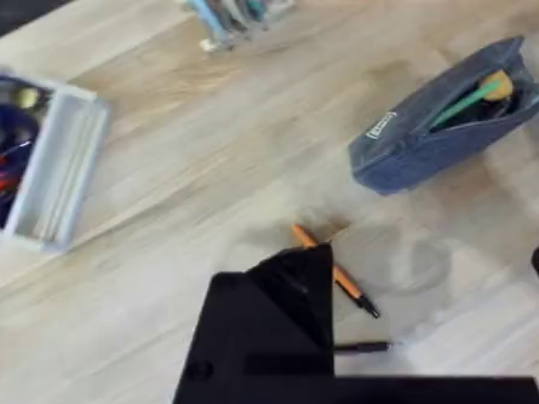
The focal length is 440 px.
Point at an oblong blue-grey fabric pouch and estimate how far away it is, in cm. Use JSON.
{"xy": [403, 150], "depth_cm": 44.4}
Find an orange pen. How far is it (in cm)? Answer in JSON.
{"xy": [360, 296], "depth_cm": 51.0}
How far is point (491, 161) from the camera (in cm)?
54.0
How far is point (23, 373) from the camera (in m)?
0.496
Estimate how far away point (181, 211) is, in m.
0.520
